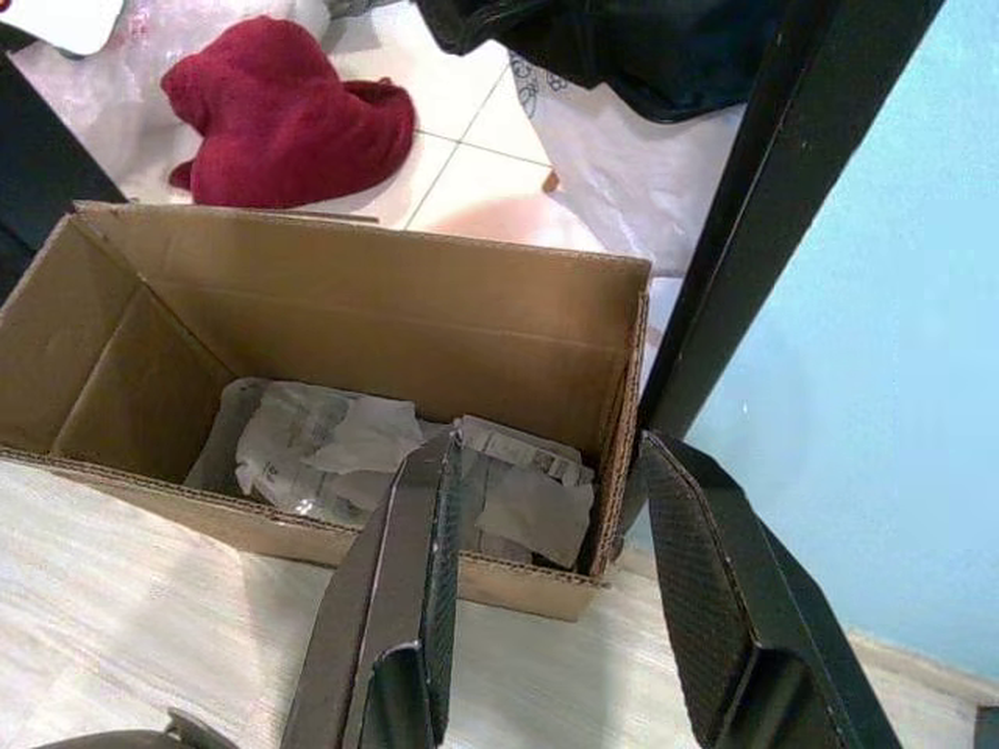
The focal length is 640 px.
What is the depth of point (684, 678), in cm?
9.1
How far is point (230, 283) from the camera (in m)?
0.516
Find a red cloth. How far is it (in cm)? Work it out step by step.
Position in the image: (297, 136)
Opposite edges: (185, 120), (409, 98)
Size in pixels = √((409 - 185)² + (120 - 98)²) = 225 px
Actual size ≈ 34.7 cm
Distance = focal length × actual size / size in pixels = 640 × 34.7 / 225 = 98.7 cm
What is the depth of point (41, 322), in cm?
46.2
